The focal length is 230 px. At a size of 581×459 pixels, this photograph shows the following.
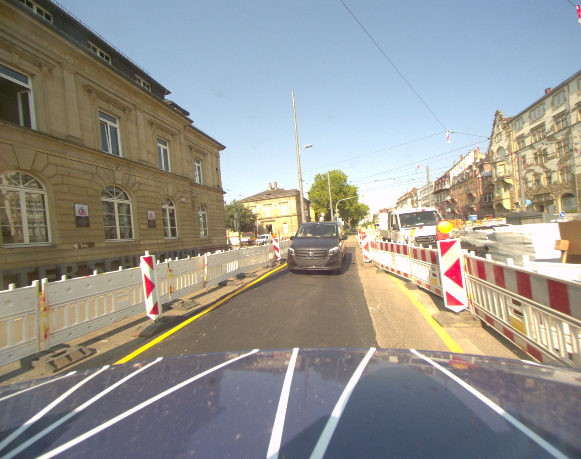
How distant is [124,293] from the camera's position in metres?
4.28

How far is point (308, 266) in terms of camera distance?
24.1ft

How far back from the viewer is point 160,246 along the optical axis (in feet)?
45.2

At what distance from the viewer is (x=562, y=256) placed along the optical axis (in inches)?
112

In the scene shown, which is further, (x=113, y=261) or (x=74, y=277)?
(x=113, y=261)

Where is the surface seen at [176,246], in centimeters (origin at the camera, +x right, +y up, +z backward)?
(-738, -114, -1489)

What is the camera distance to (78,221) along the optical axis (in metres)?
9.84

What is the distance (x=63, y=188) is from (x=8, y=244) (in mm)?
2639

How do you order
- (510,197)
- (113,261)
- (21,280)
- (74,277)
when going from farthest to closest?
(510,197) → (113,261) → (74,277) → (21,280)

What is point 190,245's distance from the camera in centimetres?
1622

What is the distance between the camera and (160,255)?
1300cm

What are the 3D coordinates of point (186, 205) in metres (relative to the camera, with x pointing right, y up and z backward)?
(-7.29, 1.67, -16.27)

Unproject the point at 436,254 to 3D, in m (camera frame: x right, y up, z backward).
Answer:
(2.44, -0.41, -3.71)

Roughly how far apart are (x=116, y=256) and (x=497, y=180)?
196 feet

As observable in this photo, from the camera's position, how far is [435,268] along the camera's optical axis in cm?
415

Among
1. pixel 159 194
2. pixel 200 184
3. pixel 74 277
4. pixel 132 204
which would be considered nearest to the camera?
pixel 74 277

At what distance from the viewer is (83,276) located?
9.77 m

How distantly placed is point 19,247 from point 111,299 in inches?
307

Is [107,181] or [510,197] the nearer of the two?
[107,181]

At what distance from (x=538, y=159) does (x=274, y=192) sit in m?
46.1

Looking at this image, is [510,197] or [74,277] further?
[510,197]

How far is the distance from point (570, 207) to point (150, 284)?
1972 inches

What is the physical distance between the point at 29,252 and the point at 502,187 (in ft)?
199
